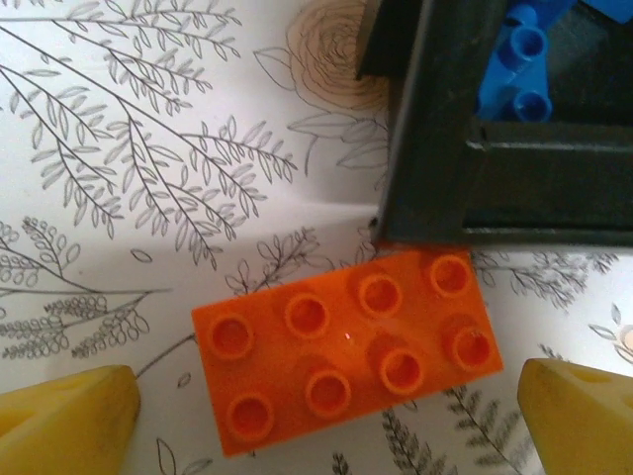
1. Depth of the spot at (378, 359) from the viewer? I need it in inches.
3.3
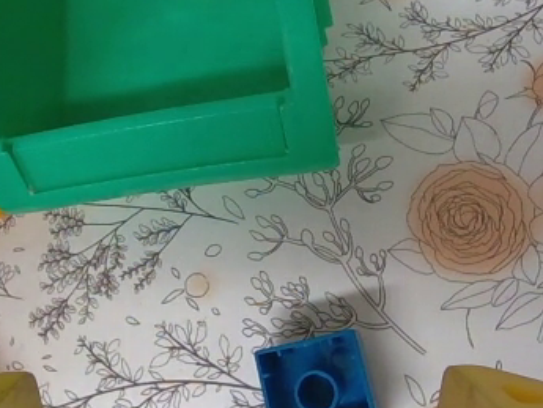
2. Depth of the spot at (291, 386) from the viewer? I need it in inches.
7.7
